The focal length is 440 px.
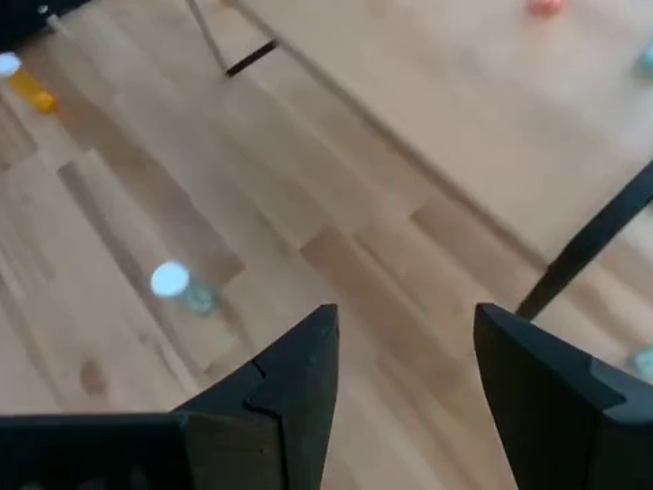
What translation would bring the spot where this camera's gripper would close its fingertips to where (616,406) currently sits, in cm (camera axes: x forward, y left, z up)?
(-5.2, -1.7, -0.3)

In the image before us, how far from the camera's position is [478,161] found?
0.24m

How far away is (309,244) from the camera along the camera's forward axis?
0.40 m

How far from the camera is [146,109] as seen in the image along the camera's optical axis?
0.50m

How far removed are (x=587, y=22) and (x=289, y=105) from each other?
293 mm

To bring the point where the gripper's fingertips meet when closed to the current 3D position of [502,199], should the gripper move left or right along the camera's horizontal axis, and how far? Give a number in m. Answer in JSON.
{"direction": "right", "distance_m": 0.072}

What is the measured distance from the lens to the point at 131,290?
41.2 centimetres

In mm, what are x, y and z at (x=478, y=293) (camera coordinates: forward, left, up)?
(360, -128, -41)

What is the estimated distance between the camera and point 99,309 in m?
0.41

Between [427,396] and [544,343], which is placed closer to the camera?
[544,343]

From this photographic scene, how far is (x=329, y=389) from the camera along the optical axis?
91mm

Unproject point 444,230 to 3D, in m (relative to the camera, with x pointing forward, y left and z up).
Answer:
(0.389, -0.107, 0.013)

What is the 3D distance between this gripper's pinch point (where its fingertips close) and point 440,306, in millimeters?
266

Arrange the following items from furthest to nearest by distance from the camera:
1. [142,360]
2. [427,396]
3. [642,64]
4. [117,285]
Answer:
[117,285] > [142,360] > [427,396] > [642,64]

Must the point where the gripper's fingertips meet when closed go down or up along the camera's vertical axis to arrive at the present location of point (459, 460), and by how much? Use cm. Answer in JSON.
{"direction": "down", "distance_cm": 13.9}

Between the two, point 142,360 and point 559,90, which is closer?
point 559,90

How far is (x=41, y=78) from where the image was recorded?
21.64 inches

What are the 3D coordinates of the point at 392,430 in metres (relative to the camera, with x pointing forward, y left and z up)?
(0.328, -0.050, -0.140)

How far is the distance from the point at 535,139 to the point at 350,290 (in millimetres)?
198

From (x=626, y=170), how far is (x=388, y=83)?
14.6 cm

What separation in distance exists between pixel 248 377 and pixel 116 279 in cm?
39.2

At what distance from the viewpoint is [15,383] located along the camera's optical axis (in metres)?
0.39

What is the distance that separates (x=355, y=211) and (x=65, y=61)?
16.21 inches

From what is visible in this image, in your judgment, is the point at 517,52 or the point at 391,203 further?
the point at 391,203

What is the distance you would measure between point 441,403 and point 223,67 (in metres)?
0.42

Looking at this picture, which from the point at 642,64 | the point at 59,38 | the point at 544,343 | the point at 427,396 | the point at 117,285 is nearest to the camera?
the point at 544,343

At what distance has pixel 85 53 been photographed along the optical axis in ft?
1.83
